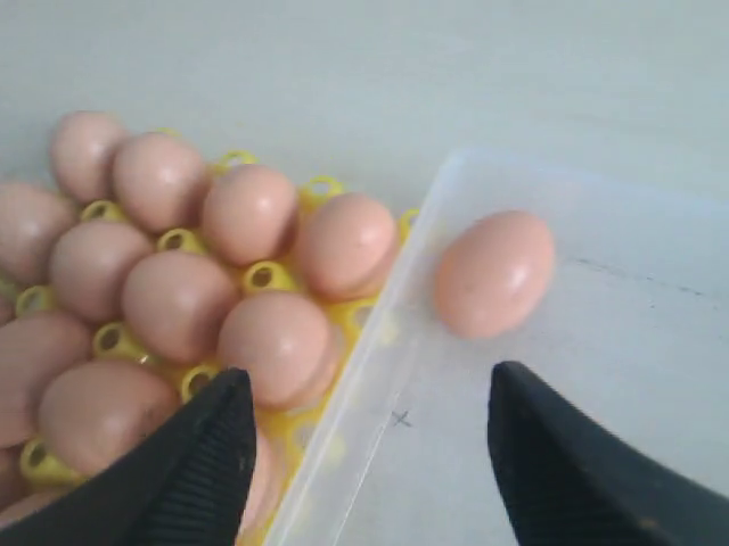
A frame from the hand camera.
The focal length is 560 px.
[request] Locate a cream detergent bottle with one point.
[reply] This photo doesn't show any cream detergent bottle.
[request] At which pixel can you see any tray, and how far away, in m?
[reply] (x=269, y=278), 0.232m
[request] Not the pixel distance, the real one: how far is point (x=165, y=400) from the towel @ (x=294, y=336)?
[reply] I'd need a view that shows the towel, and this one doesn't.
